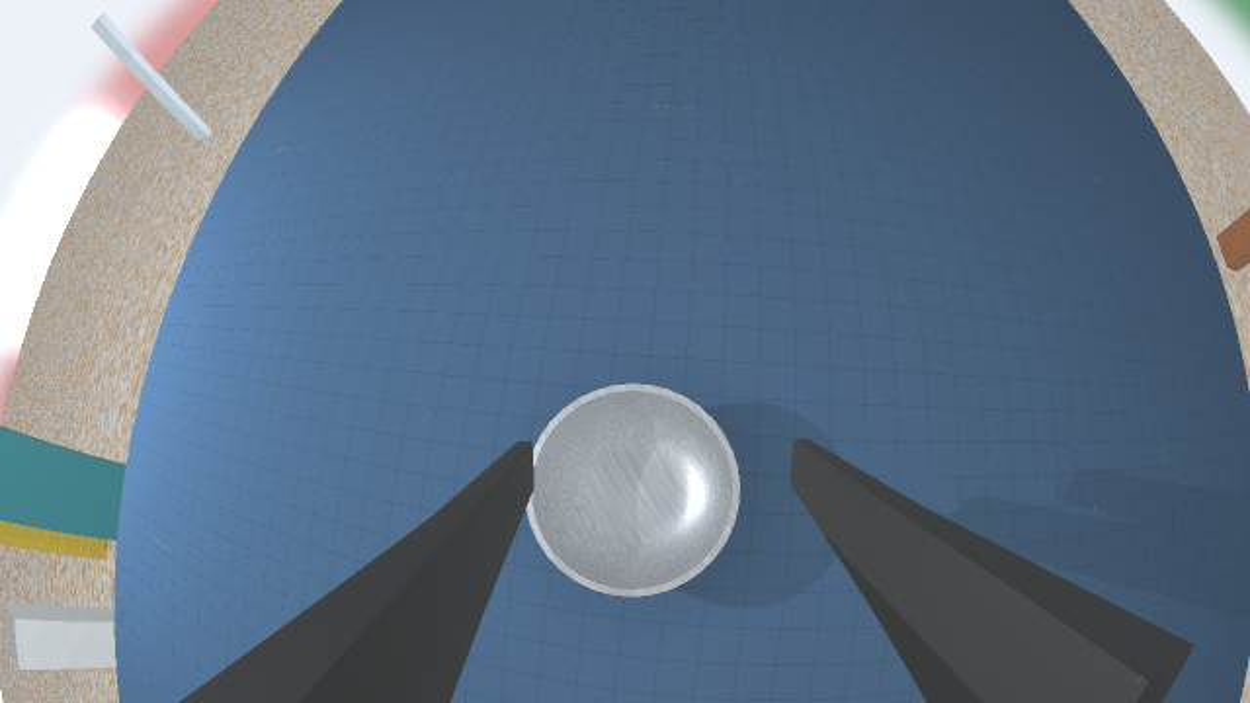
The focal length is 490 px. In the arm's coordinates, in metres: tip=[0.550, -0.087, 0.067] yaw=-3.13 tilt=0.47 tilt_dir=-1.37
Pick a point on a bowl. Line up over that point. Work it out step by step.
Bowl: pixel (633, 491)
Going straight down, the gripper lands at: (670, 484)
Offset right in the image ≈ -0.016 m
Offset up in the image ≈ -0.003 m
Image right, in the arm's axes = (cos(yaw), sin(yaw)) = (cos(-3.13), sin(-3.13)) = (-1.000, -0.012)
Image up, in the arm's axes = (-sin(yaw), cos(yaw)) = (0.012, -1.000)
Move = offset right × image right + offset up × image up = -0.016 × (-1.000, -0.012) + (-0.003) × (0.012, -1.000) = (0.016, 0.003) m
Target = tip + move = (0.550, -0.087) + (0.016, 0.003) = (0.566, -0.084) m
Distance to move = √(0.016² + 0.003²) = 0.016 m
Lined up already (within 0.02 m)? 0.016 < 0.02, so yes
